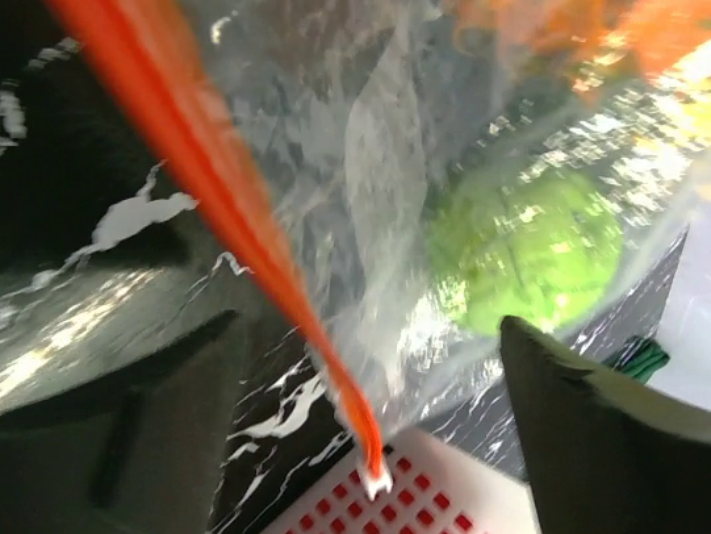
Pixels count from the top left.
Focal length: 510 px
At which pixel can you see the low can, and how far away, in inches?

I don't see the low can anywhere in the frame.

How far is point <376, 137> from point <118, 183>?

Around 3.3 inches.

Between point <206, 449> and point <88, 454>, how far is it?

Just about 2.0 inches.

